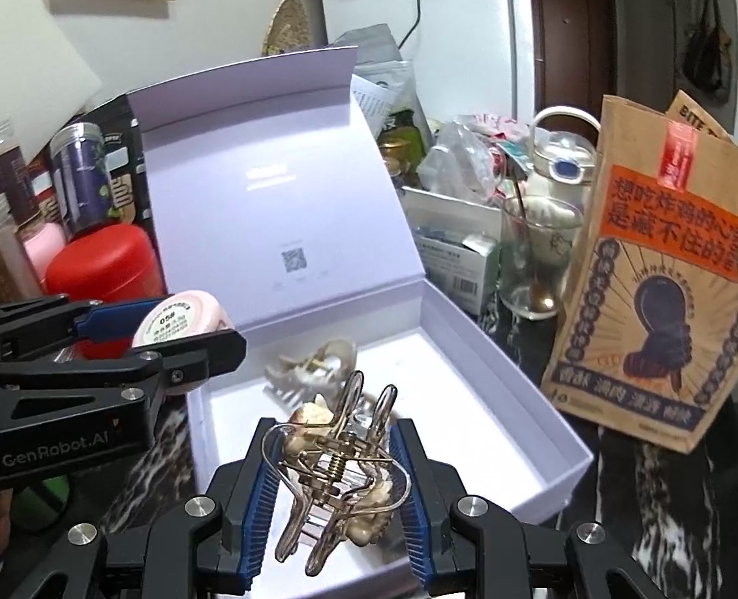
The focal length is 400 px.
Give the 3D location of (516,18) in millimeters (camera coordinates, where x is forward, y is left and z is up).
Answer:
(724, -356, 657)

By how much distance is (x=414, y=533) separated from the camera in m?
0.077

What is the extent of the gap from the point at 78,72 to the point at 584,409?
0.651 metres

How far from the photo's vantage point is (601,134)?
0.209 metres

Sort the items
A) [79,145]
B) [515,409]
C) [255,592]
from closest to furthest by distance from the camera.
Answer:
[255,592] < [515,409] < [79,145]

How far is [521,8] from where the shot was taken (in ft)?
2.313

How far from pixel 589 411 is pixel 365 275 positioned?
8.79 inches

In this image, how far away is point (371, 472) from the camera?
10.7cm

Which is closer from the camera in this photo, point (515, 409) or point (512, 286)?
point (515, 409)

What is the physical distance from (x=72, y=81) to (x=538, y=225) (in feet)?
1.893

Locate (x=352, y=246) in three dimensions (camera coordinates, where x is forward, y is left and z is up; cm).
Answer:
(35.3, 1.5, 4.7)

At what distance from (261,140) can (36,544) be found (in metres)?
0.419

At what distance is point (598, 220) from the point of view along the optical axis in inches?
8.40

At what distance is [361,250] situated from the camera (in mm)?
355

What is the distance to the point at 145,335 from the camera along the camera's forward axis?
0.164m

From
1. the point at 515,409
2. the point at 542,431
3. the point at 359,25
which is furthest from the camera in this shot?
the point at 359,25

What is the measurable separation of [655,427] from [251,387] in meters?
0.346

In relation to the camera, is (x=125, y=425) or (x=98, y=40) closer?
(x=125, y=425)

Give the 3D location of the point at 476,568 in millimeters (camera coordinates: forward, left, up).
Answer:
(60, -21, -49)

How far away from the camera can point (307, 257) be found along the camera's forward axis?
342 mm

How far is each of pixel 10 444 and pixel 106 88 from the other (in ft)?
1.809

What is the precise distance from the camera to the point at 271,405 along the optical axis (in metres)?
0.320

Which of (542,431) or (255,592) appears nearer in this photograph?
(255,592)
